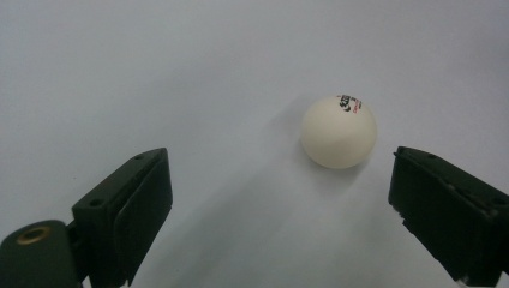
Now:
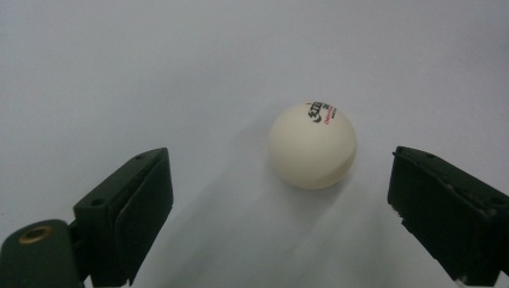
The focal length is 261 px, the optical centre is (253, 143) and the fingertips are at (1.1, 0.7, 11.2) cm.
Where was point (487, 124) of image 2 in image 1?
[488, 124]
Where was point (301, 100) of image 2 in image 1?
[329, 93]
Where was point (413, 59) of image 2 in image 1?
[423, 63]
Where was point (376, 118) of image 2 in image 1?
[389, 113]
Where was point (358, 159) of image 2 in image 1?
[375, 146]
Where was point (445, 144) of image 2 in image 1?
[451, 139]
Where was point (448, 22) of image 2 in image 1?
[455, 30]
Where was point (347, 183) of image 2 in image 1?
[364, 167]
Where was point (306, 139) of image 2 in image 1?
[338, 125]
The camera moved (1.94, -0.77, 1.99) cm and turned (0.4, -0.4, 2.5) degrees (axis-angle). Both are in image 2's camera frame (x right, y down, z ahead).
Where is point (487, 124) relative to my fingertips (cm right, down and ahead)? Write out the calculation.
Same point in image 1: (488, 124)
Lens distortion: small, but the point shifts too little to triangulate reliably
Depth by eye ≈ 16.0 cm
Right of the camera ≈ 14.6 cm
Down from the camera ≈ -1.2 cm
From the fingertips = (right, down, depth) − fingertips = (14.6, -1.2, 16.0) − (1.1, 0.7, 11.2) = (13.5, -1.9, 4.8) cm
Would closing now pinch that exact spot? no
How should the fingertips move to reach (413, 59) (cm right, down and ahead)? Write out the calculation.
Same point in image 1: (423, 63)
Lens distortion: small
With the camera's turn undone = (423, 63) rotated by (-0.4, 0.4, -2.5) degrees = (422, 57)
Disparity in x = 422 − 413 = 9 px, too small to triangulate
Depth by eye ≈ 18.5 cm
Right of the camera ≈ 11.5 cm
Down from the camera ≈ -6.0 cm
From the fingertips = (right, down, depth) − fingertips = (11.5, -6.0, 18.5) − (1.1, 0.7, 11.2) = (10.4, -6.7, 7.3) cm
Would closing now pinch that exact spot? no
